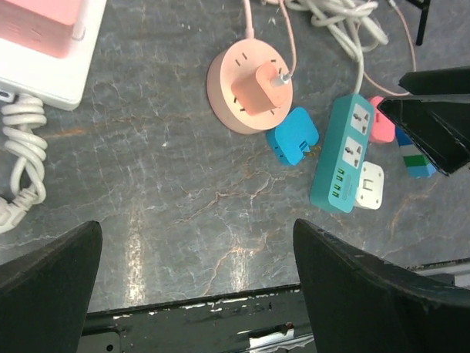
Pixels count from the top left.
After a horizontal flip of this frame, like a selfie preview, where would the pink block at (35,23) appear: right or left?
right
On a mirror-reversed display of this view, which side of the pink block at (35,23) would the plug at (293,138) show up on, right or left?
left
Dragging both straight at the camera, does the plug at (293,138) reach it after the pink block at (35,23)?
yes
